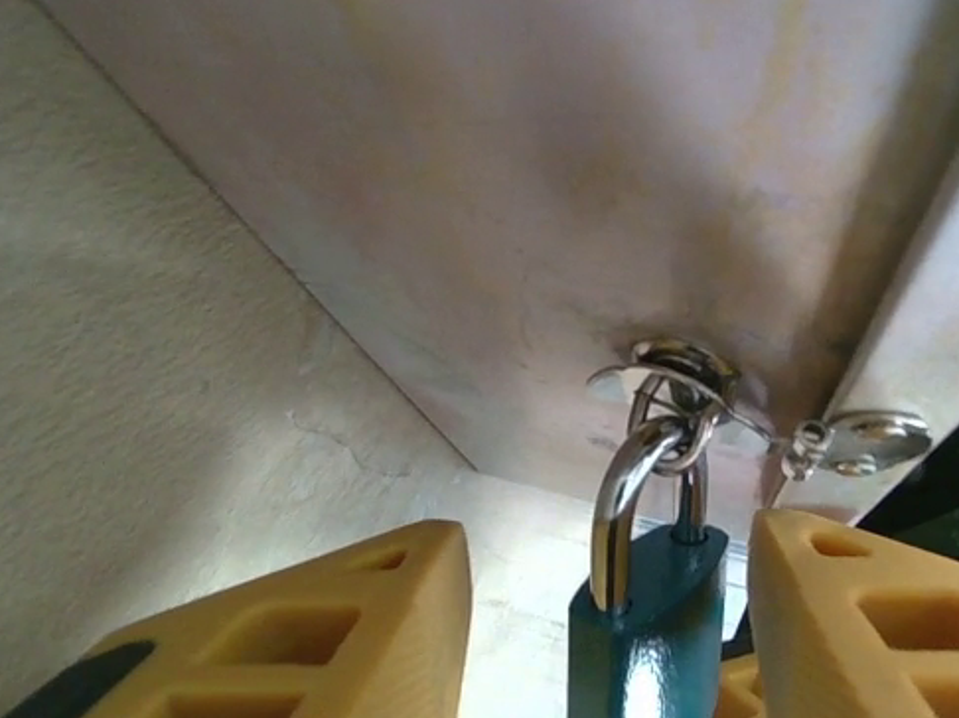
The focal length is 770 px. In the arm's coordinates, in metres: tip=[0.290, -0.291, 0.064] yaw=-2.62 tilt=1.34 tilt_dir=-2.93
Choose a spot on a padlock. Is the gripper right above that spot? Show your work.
Padlock: at (654, 667)
Where the gripper would land: (602, 547)
Offset right in the picture: about -0.013 m, after correcting for the viewing angle (in raw pixels, the point is right of the landing spot)
Offset up in the picture: about 0.000 m
Picture right, in the arm's axes = (cos(yaw), sin(yaw)) = (cos(-2.62), sin(-2.62)) = (-0.867, -0.498)
Picture up, in the arm's axes = (-sin(yaw), cos(yaw)) = (0.498, -0.867)
Move = offset right * picture right + offset up * picture up = -0.013 * (-0.867, -0.498) + 0.000 * (0.498, -0.867) = (0.011, 0.006) m
Goal = tip + move = (0.290, -0.291) + (0.011, 0.006) = (0.301, -0.285) m
Distance to move = sqrt(0.011^2 + 0.006^2) = 0.013 m
Lined up (within 0.02 m)? 0.013 < 0.02, so yes
